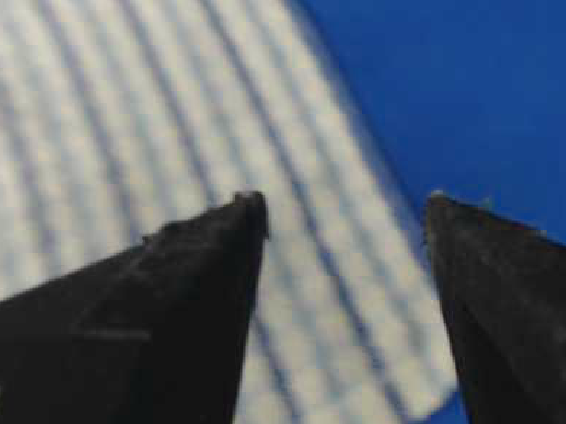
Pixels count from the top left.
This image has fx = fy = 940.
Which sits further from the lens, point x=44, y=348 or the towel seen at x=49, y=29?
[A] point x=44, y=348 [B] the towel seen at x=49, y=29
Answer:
B
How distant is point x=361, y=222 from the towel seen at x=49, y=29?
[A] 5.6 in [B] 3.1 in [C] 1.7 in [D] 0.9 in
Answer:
A
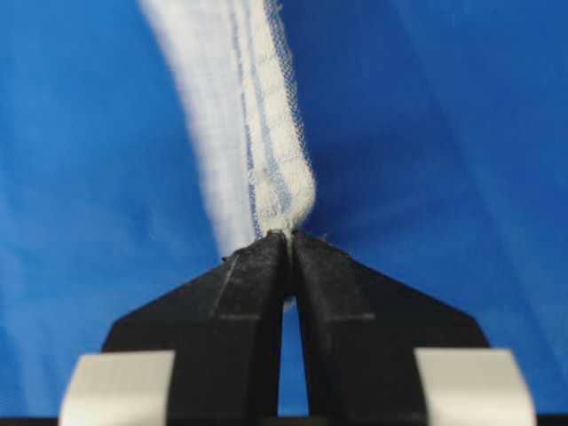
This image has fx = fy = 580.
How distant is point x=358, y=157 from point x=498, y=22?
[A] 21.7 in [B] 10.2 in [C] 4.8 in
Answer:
C
